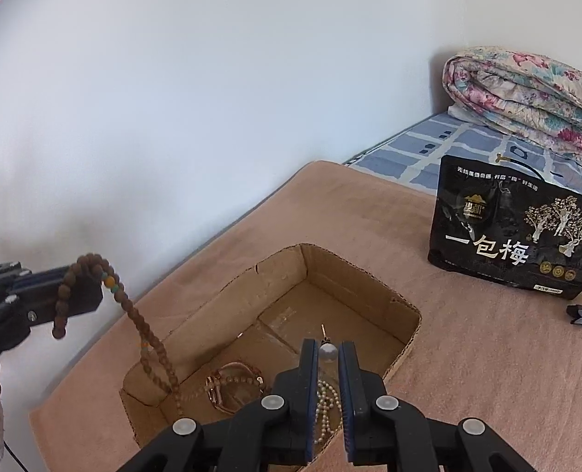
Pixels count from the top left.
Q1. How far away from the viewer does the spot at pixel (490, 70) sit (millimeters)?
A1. 629

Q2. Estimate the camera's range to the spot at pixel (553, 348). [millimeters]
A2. 201

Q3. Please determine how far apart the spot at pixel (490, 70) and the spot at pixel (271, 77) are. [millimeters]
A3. 732

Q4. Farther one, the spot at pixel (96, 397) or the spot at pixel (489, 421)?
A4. spot at pixel (96, 397)

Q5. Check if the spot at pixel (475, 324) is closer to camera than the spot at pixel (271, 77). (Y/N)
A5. Y

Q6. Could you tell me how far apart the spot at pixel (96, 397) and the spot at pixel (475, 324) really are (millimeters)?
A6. 489

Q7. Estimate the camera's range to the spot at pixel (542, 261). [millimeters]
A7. 240

